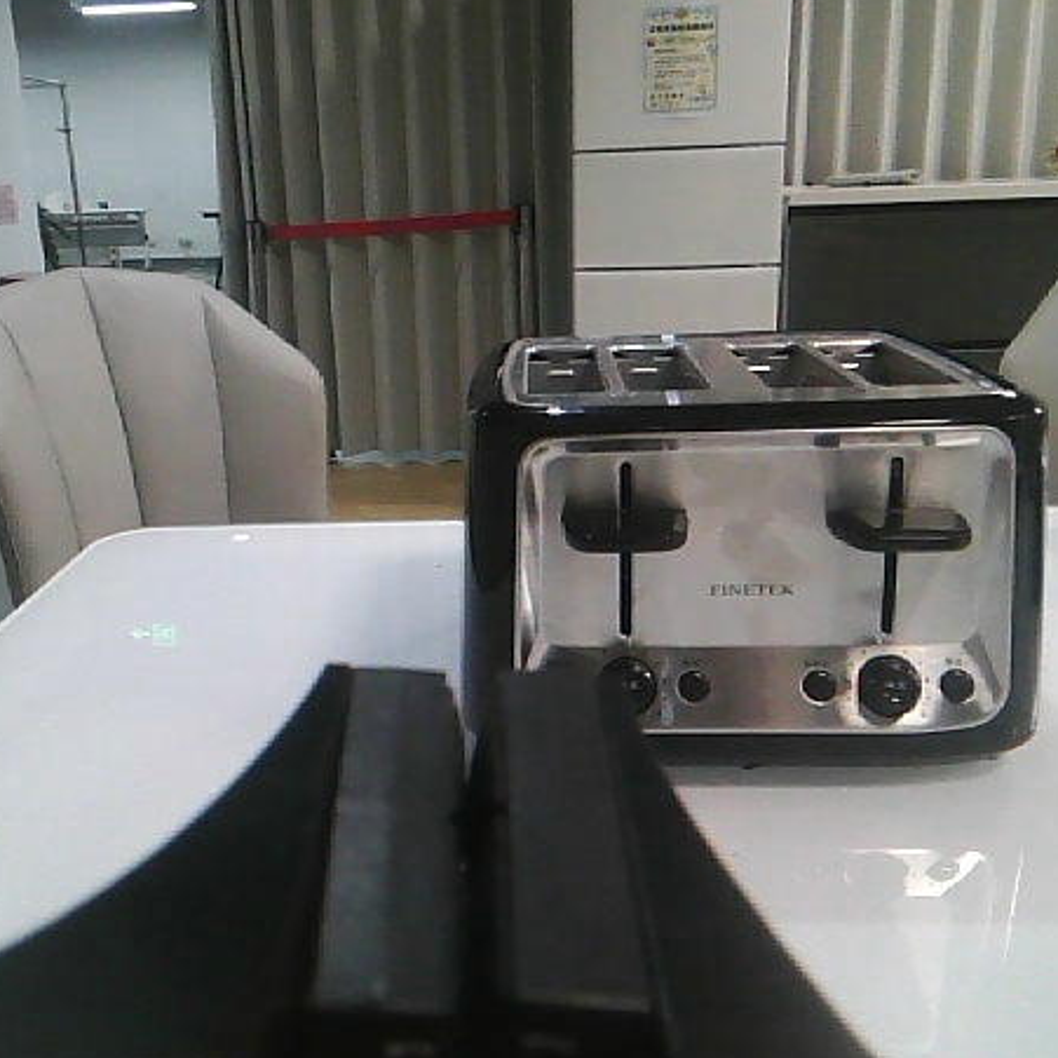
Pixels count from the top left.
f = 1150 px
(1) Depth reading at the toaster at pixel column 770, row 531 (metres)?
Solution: 0.505
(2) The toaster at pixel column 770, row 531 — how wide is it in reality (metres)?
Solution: 0.248
